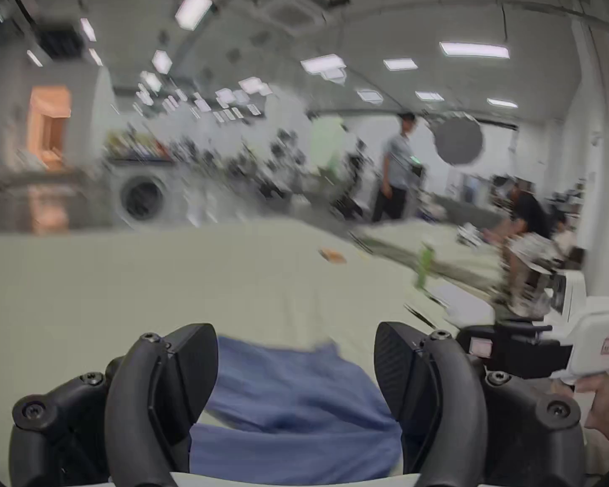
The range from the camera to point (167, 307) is 0.491 meters.
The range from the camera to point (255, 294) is 0.632 meters.
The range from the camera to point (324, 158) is 5.615 meters.
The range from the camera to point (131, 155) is 1.508 meters.
